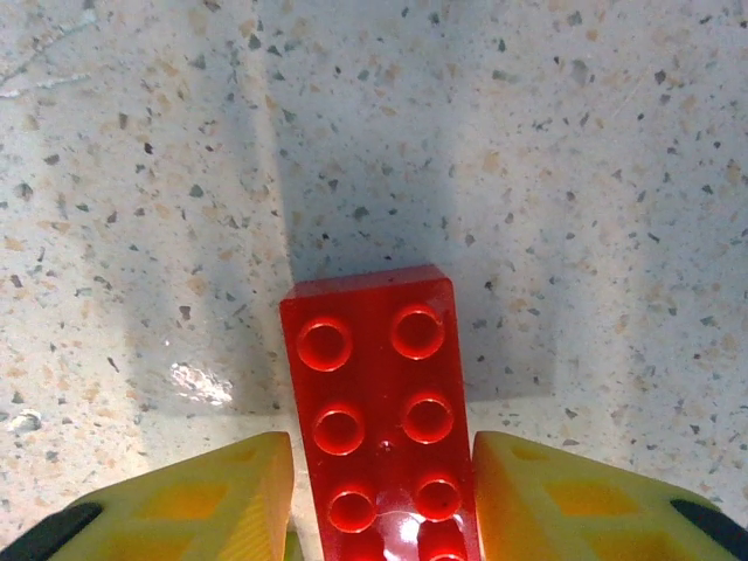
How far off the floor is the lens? roughly 9.9 cm
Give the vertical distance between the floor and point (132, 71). roughly 0.0 cm
